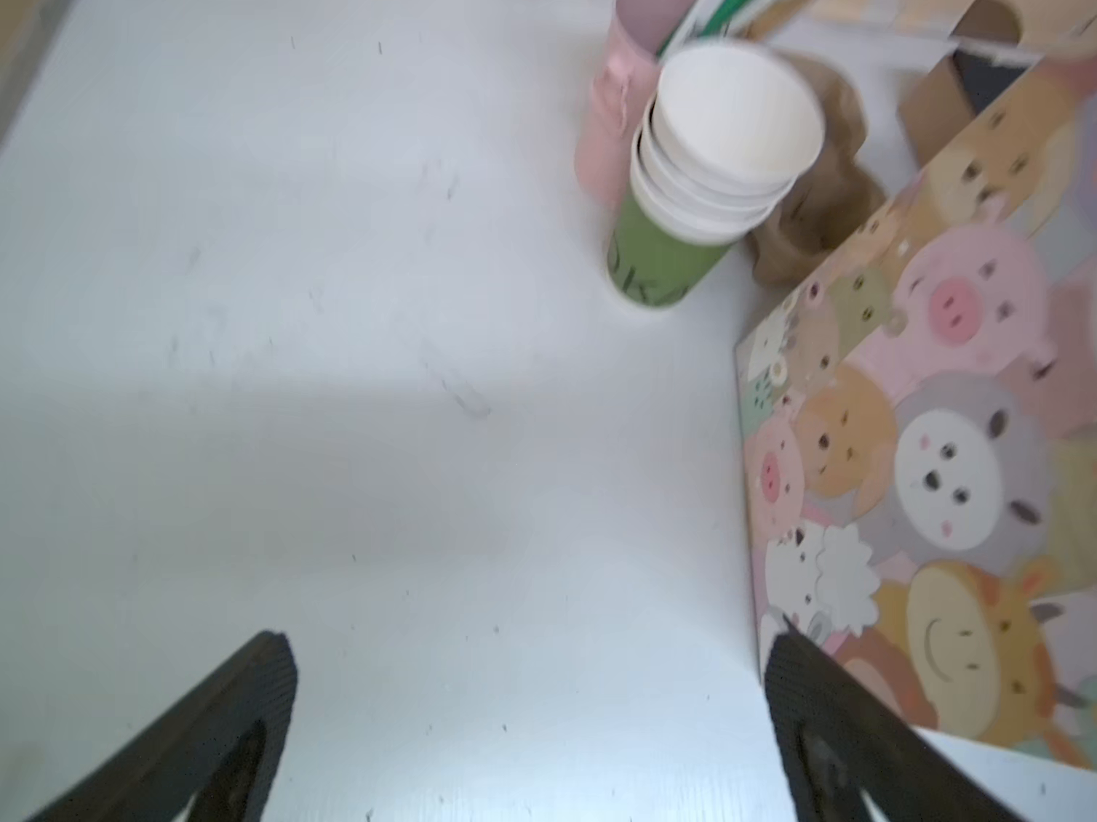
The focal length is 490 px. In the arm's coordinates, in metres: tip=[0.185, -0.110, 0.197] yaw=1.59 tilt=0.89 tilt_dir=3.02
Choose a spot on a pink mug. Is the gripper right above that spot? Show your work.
Pink mug: at (652, 2)
Where the gripper would land: (471, 634)
Error right in the picture ≈ 0.101 m
Error up in the picture ≈ 0.365 m
Picture right, in the arm's axes = (cos(yaw), sin(yaw)) = (cos(1.59), sin(1.59)) = (-0.019, 1.000)
Picture up, in the arm's axes = (-sin(yaw), cos(yaw)) = (-1.000, -0.019)
Move = error right · picture right + error up · picture up = 0.101 · (-0.019, 1.000) + 0.365 · (-1.000, -0.019) = (-0.367, 0.094) m
New position = tip + move = (0.185, -0.110) + (-0.367, 0.094) = (-0.182, -0.016) m
Length of the move = √((-0.367)² + 0.094²) = 0.379 m
Lined up (within 0.02 m)? 0.379 ≥ 0.02, so no
